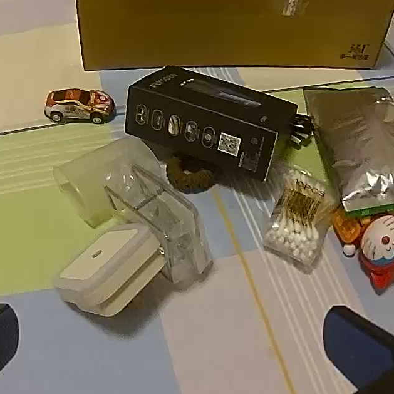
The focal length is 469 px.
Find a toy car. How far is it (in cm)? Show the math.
Location: (79, 105)
Edges: (44, 106), (115, 106)
Size in the image = 115 - 44 = 71 px
Real size: about 6.7 cm
Depth = focal length * real size / size in the image = 469 * 6.7 / 71 = 44.3 cm
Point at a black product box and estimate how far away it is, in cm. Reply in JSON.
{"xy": [209, 123], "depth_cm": 35.1}
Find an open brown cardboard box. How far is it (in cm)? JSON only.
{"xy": [235, 10], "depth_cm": 42.7}
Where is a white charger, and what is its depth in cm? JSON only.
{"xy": [109, 277], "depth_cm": 26.3}
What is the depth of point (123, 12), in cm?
41.8
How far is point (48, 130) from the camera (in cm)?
42.1
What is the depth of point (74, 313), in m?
0.309
